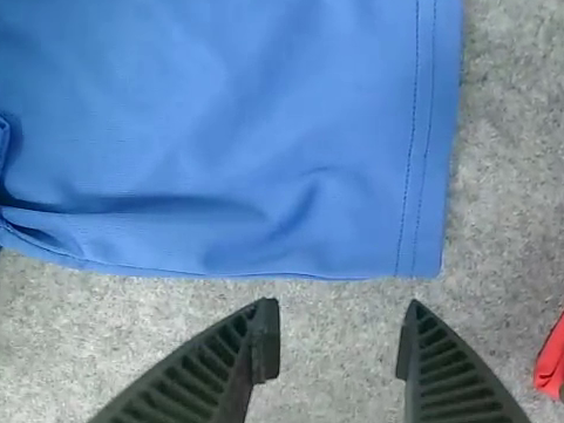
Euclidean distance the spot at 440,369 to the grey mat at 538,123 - 169 millimetres
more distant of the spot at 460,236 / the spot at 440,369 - The spot at 460,236
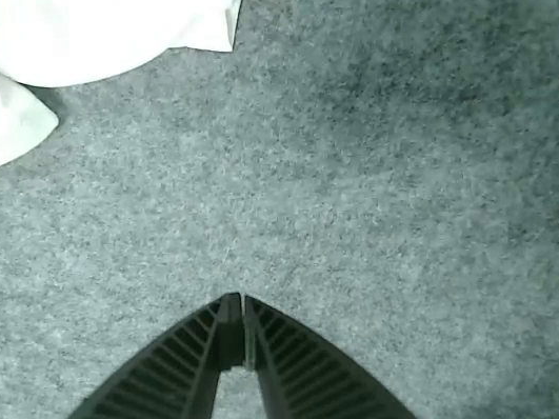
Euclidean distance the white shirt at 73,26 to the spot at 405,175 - 137 millimetres
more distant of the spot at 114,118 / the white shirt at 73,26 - The spot at 114,118
